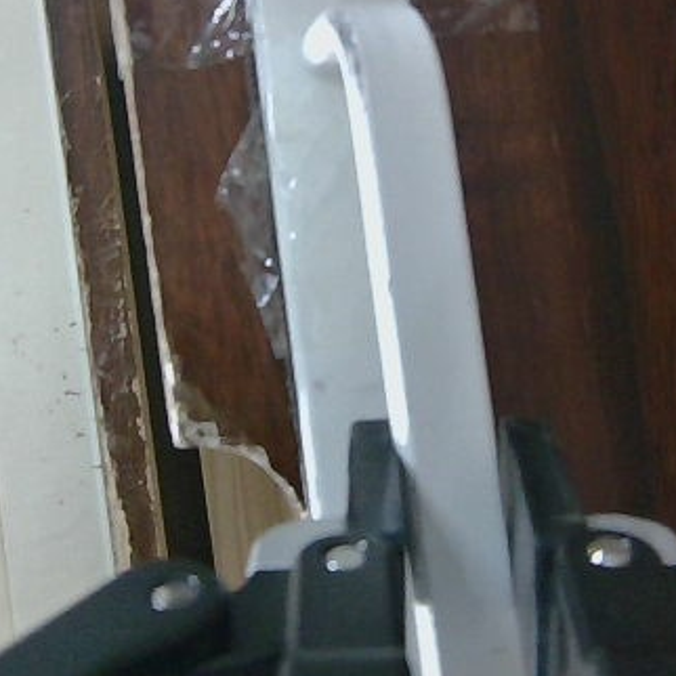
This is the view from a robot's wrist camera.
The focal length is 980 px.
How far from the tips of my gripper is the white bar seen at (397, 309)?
3.7 cm
